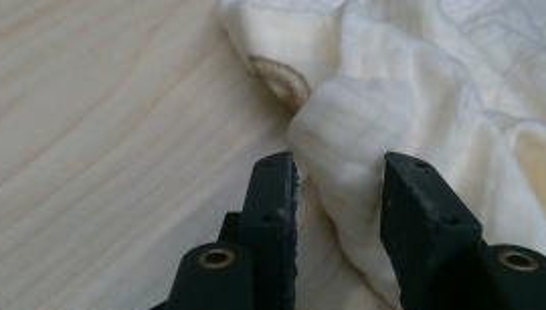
What's the distance from my viewpoint to pixel (79, 193), in cm?
Answer: ~12.8 centimetres.
Guess how far pixel (399, 213) is from the lens. Measure in cm.
Answer: ~8.6 centimetres.
What's the distance from my viewpoint to pixel (540, 250), in cm?
Answer: ~8.7 centimetres.
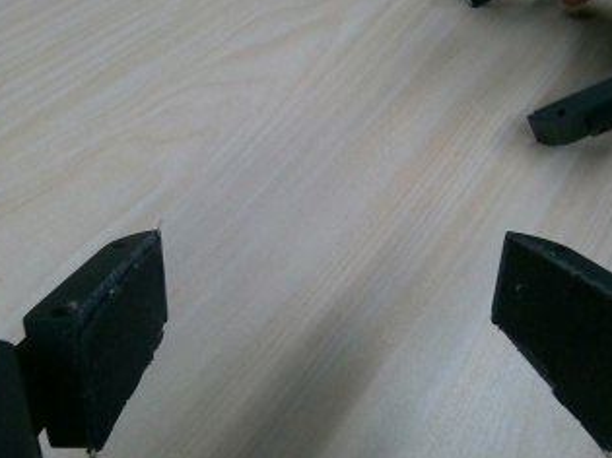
What's the distance from my viewpoint to pixel (18, 167), in cm?
Answer: ~15.5 centimetres.
Guess how far pixel (492, 12) is from the lens. Measure in cm.
Answer: ~22.9 centimetres.
What's the distance from my viewpoint to pixel (177, 119), in cm?
Answer: ~17.3 centimetres.
